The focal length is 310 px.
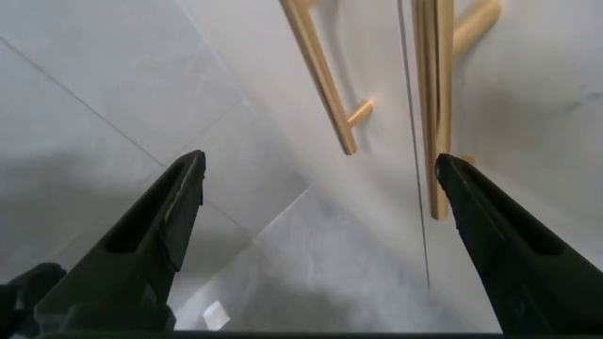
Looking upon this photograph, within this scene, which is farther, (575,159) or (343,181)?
(343,181)

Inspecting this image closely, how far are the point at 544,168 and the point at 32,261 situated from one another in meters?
0.74

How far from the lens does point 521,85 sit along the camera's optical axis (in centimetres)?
10.8

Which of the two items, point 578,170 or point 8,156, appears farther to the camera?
point 8,156

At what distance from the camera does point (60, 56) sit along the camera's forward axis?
0.41 metres

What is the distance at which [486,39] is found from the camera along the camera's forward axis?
4.21 inches

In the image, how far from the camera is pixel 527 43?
0.10 m

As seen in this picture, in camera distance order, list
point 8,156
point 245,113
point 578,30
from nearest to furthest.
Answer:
point 578,30, point 8,156, point 245,113

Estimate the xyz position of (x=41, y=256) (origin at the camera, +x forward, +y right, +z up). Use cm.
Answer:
(54.9, -47.0, -15.9)

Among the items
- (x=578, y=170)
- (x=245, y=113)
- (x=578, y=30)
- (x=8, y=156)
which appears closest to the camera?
(x=578, y=30)

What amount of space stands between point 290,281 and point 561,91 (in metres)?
0.78

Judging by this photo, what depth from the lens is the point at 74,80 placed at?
1.432 feet

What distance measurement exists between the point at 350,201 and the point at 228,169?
29.5cm

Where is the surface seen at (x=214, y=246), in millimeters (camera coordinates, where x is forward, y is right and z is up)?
(783, -222, -198)

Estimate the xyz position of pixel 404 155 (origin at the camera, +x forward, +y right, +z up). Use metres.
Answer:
(0.234, 0.079, 0.010)

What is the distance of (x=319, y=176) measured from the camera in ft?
1.91

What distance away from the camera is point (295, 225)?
0.88 meters

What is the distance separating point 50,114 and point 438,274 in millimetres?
605

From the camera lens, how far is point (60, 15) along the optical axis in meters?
0.39

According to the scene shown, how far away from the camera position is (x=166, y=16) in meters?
0.46

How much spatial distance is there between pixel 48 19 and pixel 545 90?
20.62 inches

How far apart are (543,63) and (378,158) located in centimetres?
18.4

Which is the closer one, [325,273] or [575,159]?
[575,159]
